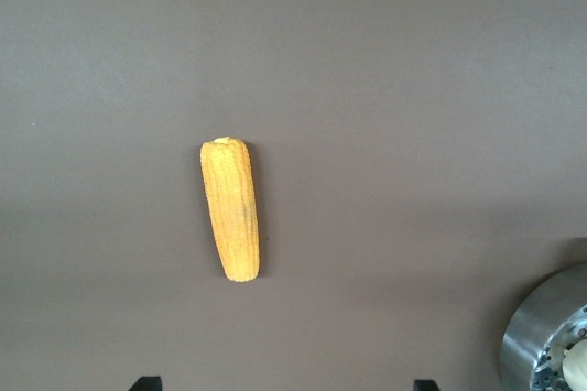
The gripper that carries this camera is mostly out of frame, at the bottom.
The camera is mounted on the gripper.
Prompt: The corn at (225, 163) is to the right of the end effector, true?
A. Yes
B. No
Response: B

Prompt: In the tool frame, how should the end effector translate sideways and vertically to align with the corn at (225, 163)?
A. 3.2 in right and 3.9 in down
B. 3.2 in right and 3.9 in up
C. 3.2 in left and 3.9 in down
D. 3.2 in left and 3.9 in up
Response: D

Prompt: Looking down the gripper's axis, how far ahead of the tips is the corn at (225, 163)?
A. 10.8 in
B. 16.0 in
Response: A

